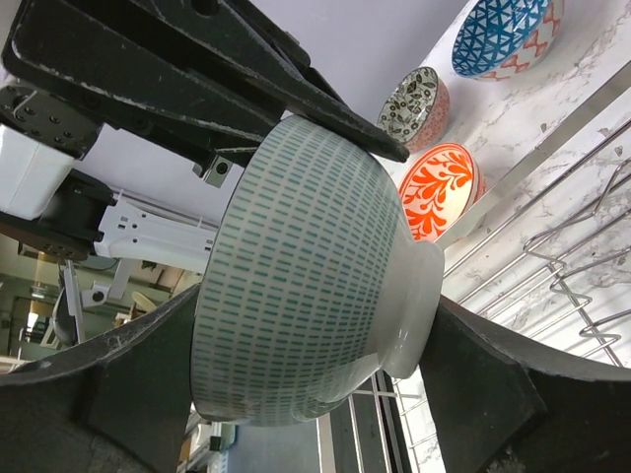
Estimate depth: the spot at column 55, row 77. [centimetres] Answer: Roughly 12.6 centimetres
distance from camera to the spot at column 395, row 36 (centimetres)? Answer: Roughly 63.9 centimetres
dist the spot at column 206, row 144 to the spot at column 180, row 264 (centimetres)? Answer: Roughly 34.9 centimetres
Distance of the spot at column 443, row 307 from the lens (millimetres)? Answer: Roughly 113 millimetres
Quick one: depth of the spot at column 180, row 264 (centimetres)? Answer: Roughly 48.4 centimetres
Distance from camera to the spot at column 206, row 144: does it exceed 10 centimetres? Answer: Yep
